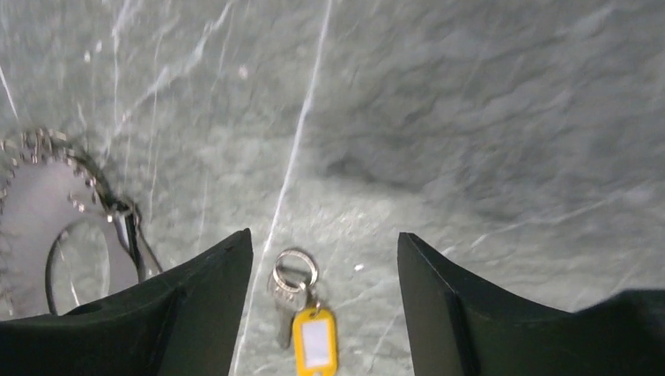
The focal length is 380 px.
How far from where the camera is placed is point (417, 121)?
15.8cm

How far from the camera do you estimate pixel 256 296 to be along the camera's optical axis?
21.6 centimetres

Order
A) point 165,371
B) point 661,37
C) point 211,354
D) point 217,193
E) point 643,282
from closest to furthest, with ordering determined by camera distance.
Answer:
point 165,371 → point 211,354 → point 661,37 → point 643,282 → point 217,193

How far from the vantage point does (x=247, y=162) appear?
0.19 metres

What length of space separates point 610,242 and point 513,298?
0.10 meters

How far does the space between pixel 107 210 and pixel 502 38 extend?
0.23 meters

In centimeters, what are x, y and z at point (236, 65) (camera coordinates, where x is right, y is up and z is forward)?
(-4.4, 5.6, 17.7)

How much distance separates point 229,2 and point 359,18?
2.35 inches

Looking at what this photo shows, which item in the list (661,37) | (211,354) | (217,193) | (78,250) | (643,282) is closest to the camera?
(211,354)

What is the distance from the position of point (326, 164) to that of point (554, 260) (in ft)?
0.35

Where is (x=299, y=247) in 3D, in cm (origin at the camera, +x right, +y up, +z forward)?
(-1.7, -3.1, 19.7)

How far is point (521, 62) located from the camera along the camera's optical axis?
14.0cm

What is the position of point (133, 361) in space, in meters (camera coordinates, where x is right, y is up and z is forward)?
(-0.032, -0.028, 0.062)

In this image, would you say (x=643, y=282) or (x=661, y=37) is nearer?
(x=661, y=37)

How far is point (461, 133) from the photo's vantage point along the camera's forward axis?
154mm

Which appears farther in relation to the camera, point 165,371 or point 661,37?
point 661,37

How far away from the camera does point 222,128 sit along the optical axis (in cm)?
18.9

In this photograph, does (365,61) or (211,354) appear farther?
(365,61)

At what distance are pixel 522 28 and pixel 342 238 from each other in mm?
116

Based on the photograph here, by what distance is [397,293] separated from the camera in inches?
7.33

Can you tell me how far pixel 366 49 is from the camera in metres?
0.16

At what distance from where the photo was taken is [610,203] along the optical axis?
14.4cm
